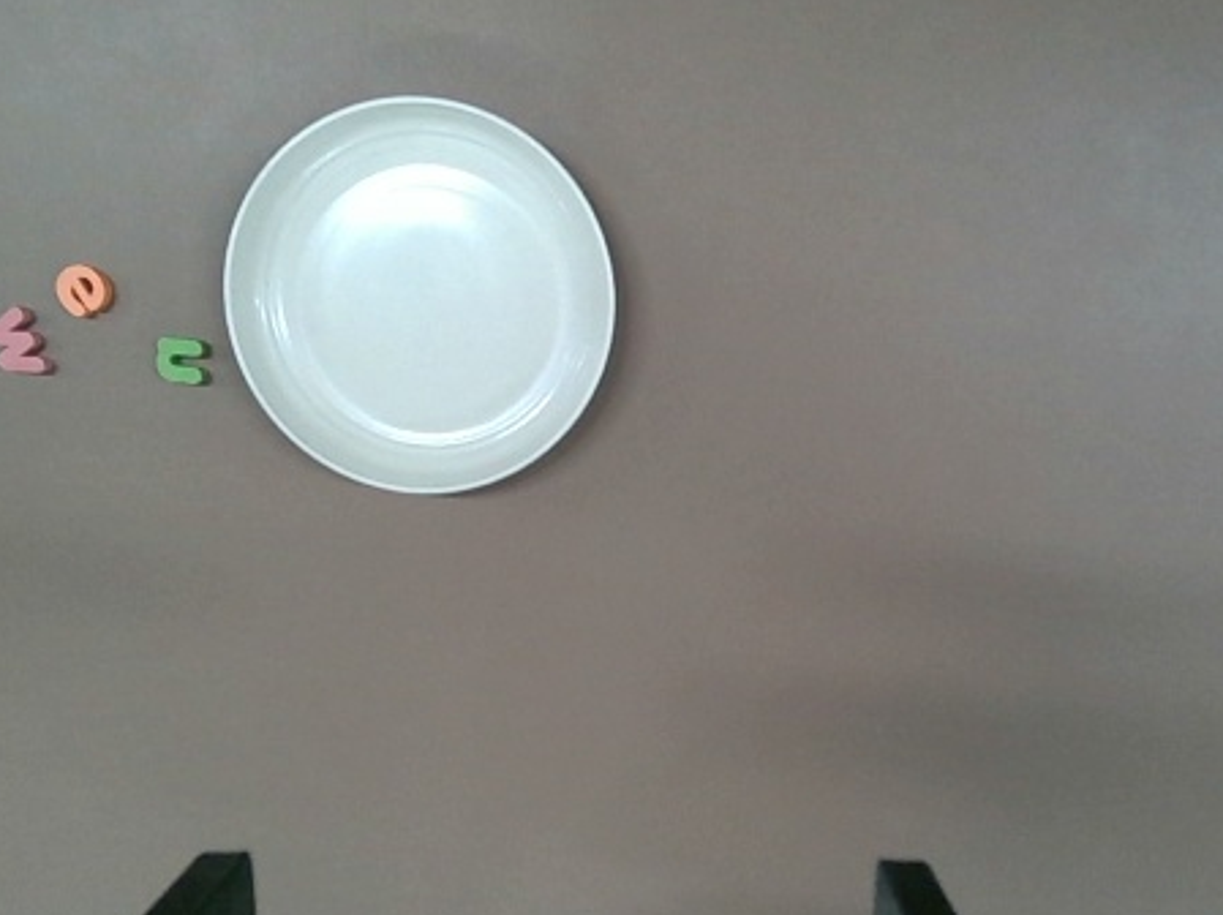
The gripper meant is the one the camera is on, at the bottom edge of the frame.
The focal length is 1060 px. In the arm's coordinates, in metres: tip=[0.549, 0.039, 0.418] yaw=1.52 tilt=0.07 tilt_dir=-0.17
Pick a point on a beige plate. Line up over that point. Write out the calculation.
Beige plate: at (420, 298)
Going straight down, the gripper lands at: (622, 463)
Gap right in the picture ≈ -0.105 m
Gap up in the picture ≈ 0.091 m
Picture right, in the arm's axes = (cos(yaw), sin(yaw)) = (cos(1.52), sin(1.52)) = (0.051, 0.999)
Picture up, in the arm's axes = (-sin(yaw), cos(yaw)) = (-0.999, 0.051)
Move = gap right · picture right + gap up · picture up = -0.105 · (0.051, 0.999) + 0.091 · (-0.999, 0.051) = (-0.096, -0.100) m
New position = tip + move = (0.549, 0.039) + (-0.096, -0.100) = (0.453, -0.061) m
Distance to move = √((-0.096)² + (-0.100)²) = 0.139 m
Lined up already (within 0.02 m)? 0.139 ≥ 0.02, so no
